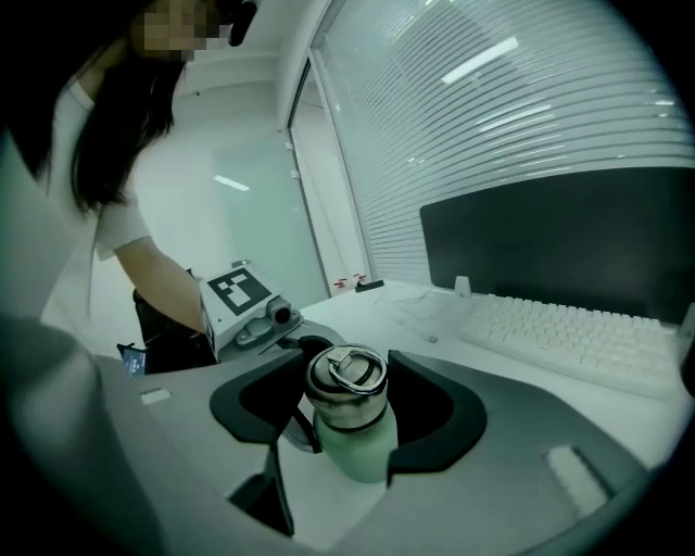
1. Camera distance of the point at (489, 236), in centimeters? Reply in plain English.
The point at (489, 236) has a depth from the camera of 27.3 cm.
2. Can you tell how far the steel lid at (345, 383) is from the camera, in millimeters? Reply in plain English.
Measured from the camera, the steel lid at (345, 383) is 77 mm away.
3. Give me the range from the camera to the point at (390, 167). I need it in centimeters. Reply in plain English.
The point at (390, 167) lies at roughly 49.0 cm from the camera.
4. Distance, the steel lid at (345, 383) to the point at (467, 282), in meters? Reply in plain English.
Between the steel lid at (345, 383) and the point at (467, 282), the distance is 0.402 m.
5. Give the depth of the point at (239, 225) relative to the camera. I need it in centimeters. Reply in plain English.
Seen from the camera, the point at (239, 225) lies at a depth of 129.8 cm.
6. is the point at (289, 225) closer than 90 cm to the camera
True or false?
false
